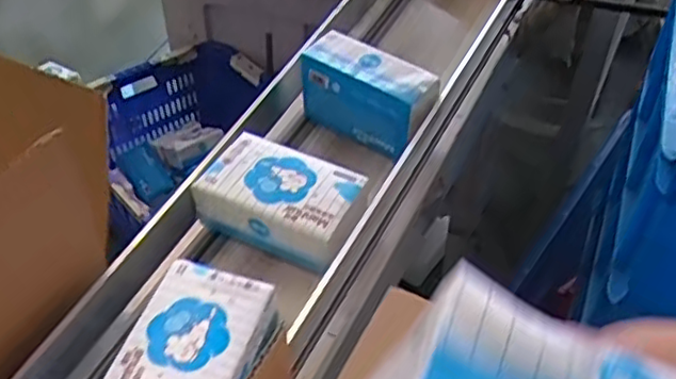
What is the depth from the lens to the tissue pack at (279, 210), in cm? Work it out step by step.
Opposite edges: (205, 171), (350, 232)
Physical size across the view ≈ 14.5 cm
Size in the image = √((350 - 205)² + (232 - 171)²) = 157 px
Focal length ≈ 710 px
Distance = focal length × physical size / size in the image = 710 × 14.5 / 157 = 65.6 cm
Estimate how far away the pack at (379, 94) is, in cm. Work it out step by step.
Opposite edges: (301, 55), (427, 114)
Physical size across the view ≈ 14.3 cm
Size in the image = √((427 - 301)² + (114 - 55)²) = 139 px
Distance = focal length × physical size / size in the image = 710 × 14.3 / 139 = 73.0 cm
